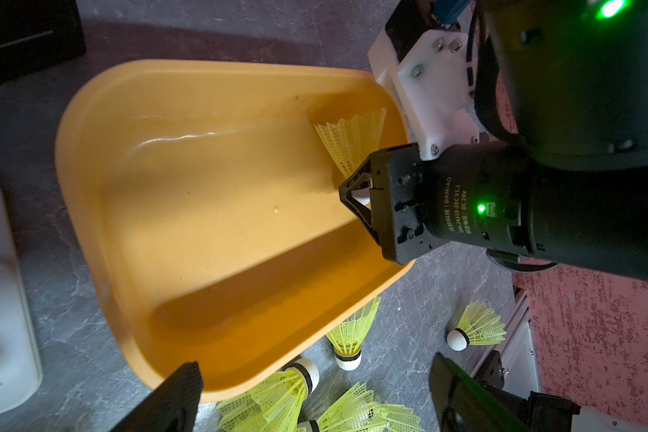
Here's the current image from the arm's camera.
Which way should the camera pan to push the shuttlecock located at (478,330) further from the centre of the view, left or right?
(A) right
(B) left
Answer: (B) left
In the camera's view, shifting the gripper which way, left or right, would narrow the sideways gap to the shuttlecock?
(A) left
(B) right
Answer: (B) right
